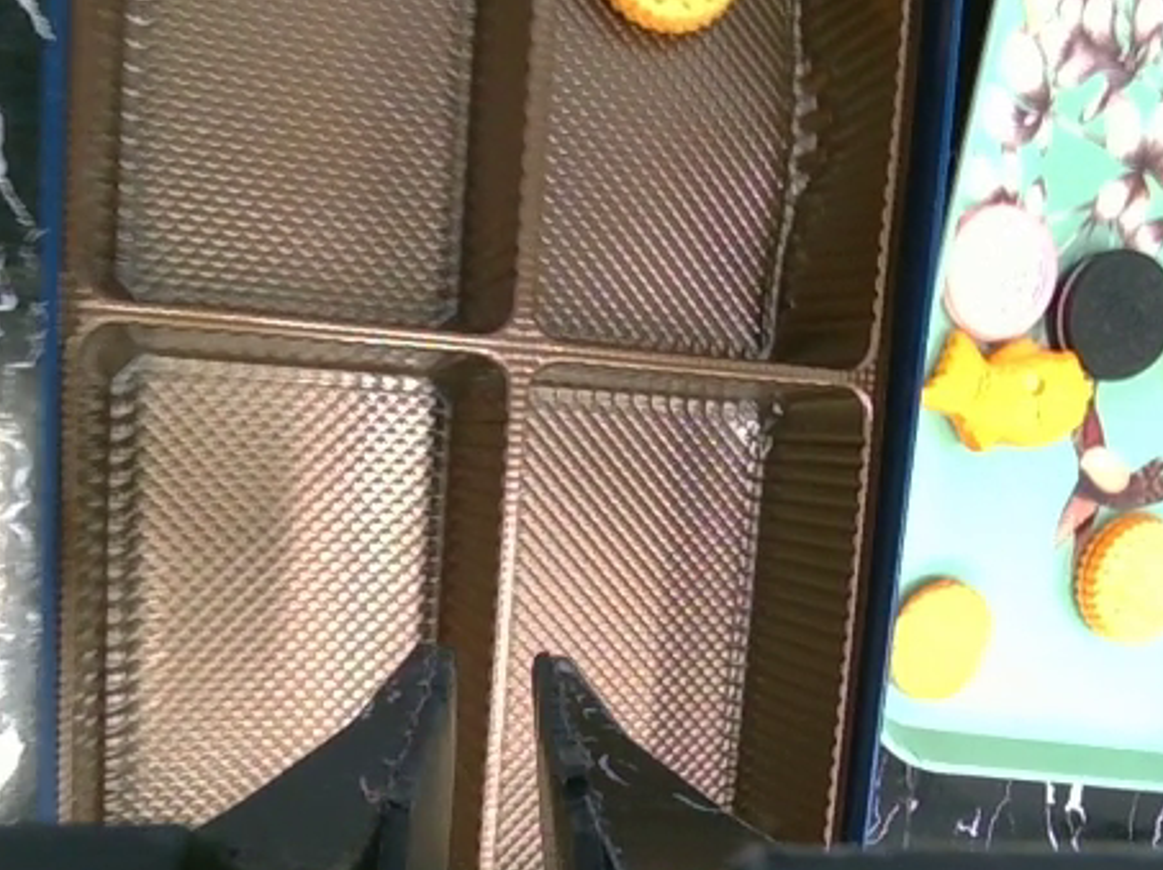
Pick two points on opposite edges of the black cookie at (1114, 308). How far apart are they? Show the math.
True size ~ 4.3 cm
Edges: (1114, 252), (1114, 378)
Apparent size = 378 - 252 = 126 px
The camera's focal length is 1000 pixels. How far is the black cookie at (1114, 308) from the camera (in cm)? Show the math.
Depth = focal length * true size / apparent size = 1000 * 4.3 / 126 = 34.1 cm
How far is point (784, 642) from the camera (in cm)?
30.0
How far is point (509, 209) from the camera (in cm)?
24.3
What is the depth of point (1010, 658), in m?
0.369
